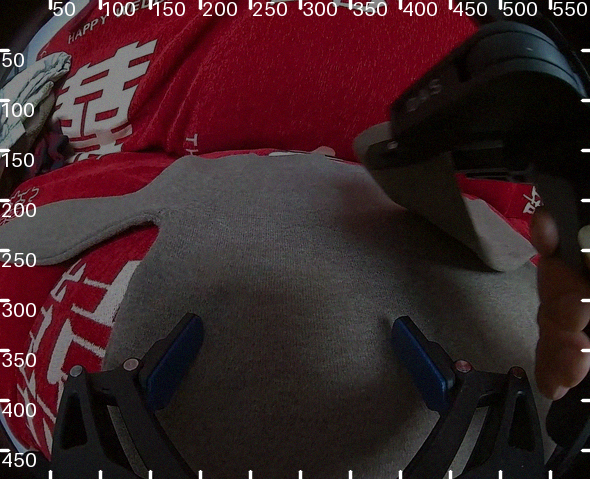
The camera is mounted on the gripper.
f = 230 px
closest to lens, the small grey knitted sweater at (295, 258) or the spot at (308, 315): spot at (308, 315)
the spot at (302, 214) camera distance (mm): 193
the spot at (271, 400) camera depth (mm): 86
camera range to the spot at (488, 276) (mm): 159
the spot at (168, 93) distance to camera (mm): 290
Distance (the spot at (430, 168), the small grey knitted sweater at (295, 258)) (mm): 104
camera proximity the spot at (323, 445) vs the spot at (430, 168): spot at (323, 445)
